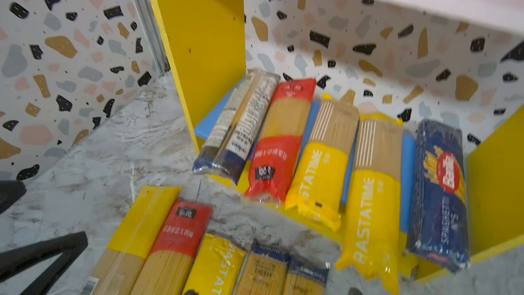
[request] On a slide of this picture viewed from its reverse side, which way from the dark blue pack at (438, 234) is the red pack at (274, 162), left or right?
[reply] right
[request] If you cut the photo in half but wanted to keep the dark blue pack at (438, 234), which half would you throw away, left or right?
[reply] left
